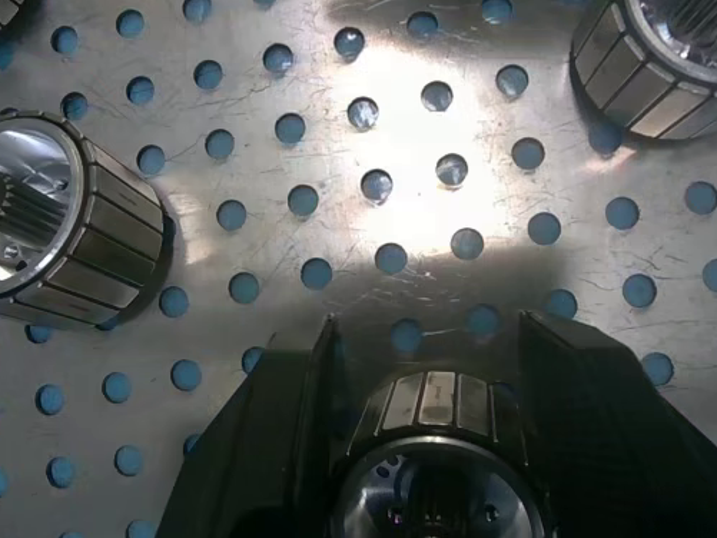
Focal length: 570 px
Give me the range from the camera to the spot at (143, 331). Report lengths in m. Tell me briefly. It's 0.114 m away.
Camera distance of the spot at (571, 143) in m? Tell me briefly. Somewhere near 0.107 m.
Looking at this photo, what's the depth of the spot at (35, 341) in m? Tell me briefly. 0.117 m or so.
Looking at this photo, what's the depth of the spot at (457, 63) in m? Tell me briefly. Roughly 0.111 m from the viewpoint.
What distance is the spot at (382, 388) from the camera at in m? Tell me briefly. 0.106 m or so.
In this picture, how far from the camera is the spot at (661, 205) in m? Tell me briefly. 0.103 m or so.
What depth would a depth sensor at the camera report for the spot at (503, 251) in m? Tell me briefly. Estimated at 0.106 m.
